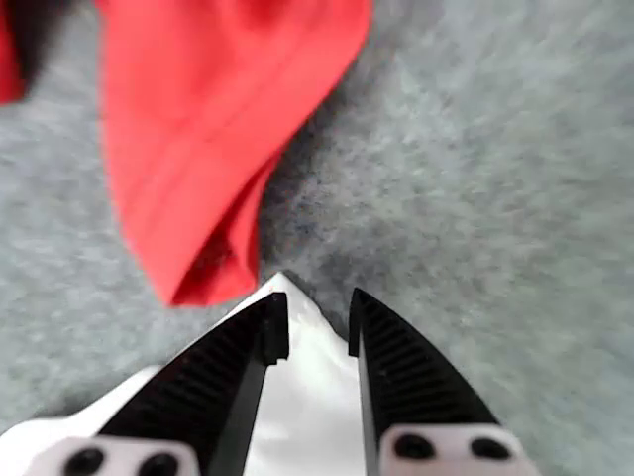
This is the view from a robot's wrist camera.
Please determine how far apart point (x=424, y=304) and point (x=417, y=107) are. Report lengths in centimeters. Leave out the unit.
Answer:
5.8
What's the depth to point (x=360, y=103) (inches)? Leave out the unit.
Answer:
4.3
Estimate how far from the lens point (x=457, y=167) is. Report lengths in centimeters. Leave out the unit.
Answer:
11.5
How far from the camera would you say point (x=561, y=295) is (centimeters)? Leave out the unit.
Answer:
13.3
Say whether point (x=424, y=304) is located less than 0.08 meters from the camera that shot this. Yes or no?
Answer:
No.
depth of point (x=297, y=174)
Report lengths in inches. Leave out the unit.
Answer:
4.6
